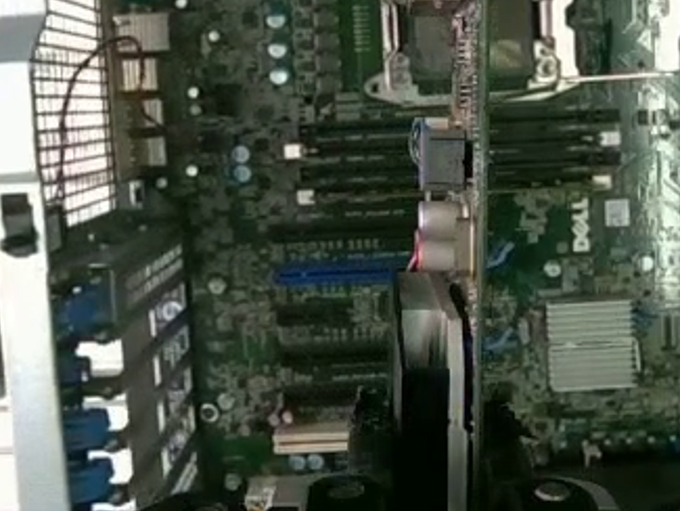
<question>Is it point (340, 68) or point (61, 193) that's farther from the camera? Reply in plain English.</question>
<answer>Measured from the camera, the farther of point (340, 68) and point (61, 193) is point (340, 68).</answer>
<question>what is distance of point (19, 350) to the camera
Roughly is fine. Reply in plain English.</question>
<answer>The camera depth at point (19, 350) is 27 cm.</answer>
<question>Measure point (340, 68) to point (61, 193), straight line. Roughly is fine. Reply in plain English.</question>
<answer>Between point (340, 68) and point (61, 193), the distance is 15 cm.</answer>
